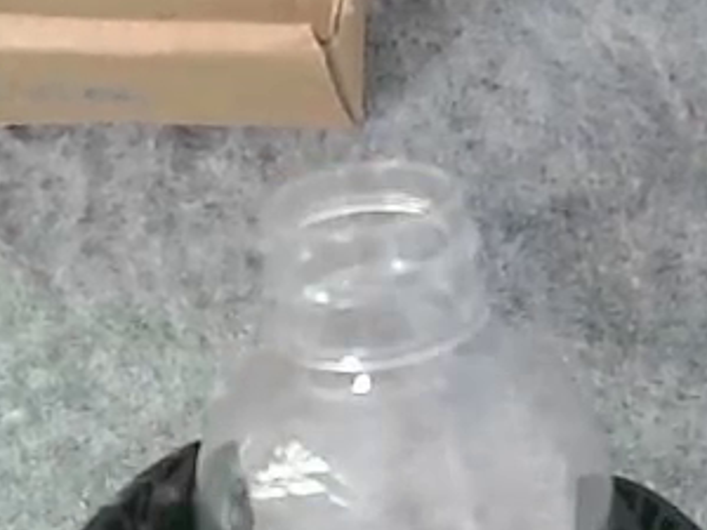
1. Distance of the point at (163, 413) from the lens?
200 mm, roughly.
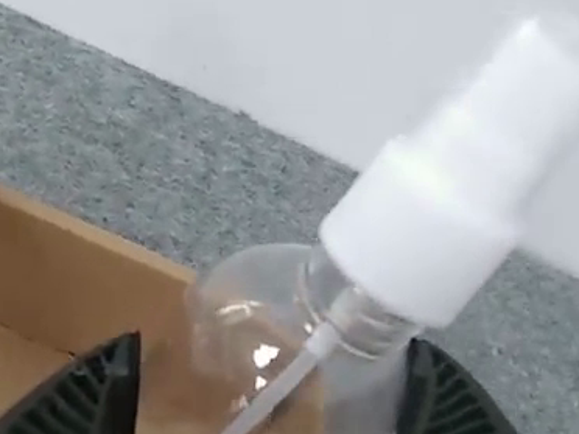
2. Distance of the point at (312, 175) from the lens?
306 mm, roughly.
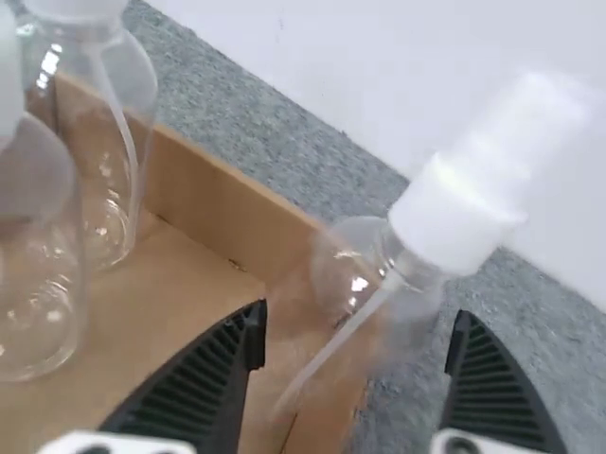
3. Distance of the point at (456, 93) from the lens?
264 mm, roughly.
